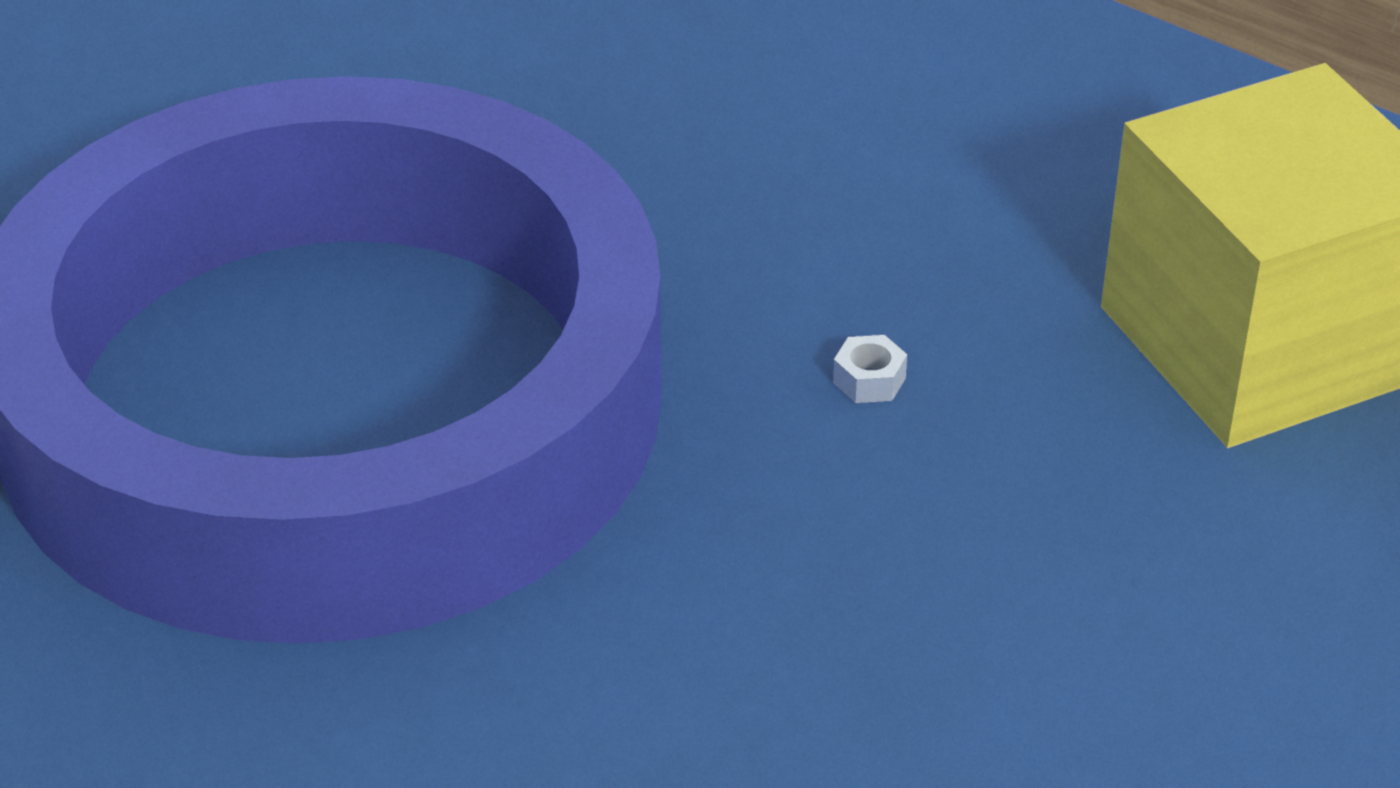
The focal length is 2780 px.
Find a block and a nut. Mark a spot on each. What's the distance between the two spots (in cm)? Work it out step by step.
Block: at (1261, 251), depth ≈ 38.9 cm
Nut: at (870, 358), depth ≈ 42.3 cm
Difference in the image plane ≈ 5.5 cm
Depth difference = 42.3 - 38.9 = 3.4 cm
Straight-line distance = √(difference in the image plane² + depth difference²) = √(5.5² + 3.4²) = 6.5 cm
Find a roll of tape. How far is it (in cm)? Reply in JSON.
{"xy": [356, 510], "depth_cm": 36.7}
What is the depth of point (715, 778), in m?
0.364
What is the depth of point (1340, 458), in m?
0.410
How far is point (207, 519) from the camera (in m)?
0.367
